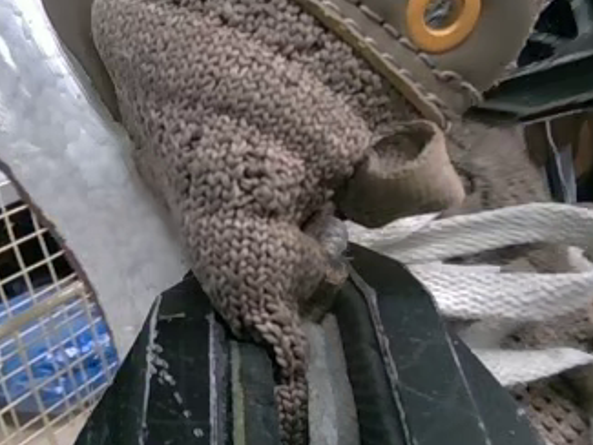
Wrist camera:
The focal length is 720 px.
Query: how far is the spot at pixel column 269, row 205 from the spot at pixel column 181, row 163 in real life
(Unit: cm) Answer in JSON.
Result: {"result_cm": 1.1}
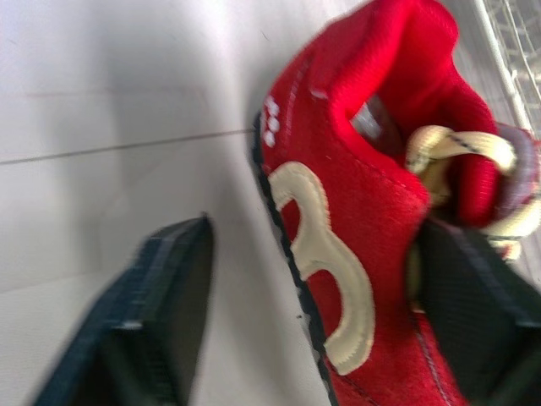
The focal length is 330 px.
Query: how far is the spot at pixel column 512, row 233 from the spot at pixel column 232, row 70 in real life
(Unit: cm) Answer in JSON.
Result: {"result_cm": 10.9}
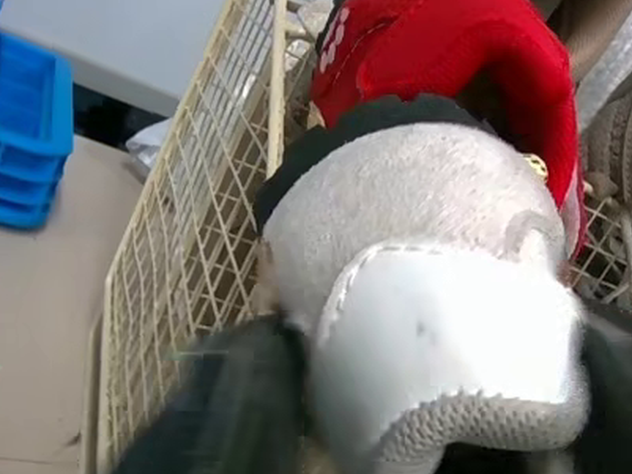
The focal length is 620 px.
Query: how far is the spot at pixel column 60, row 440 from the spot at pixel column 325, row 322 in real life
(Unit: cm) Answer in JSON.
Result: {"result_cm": 22.6}
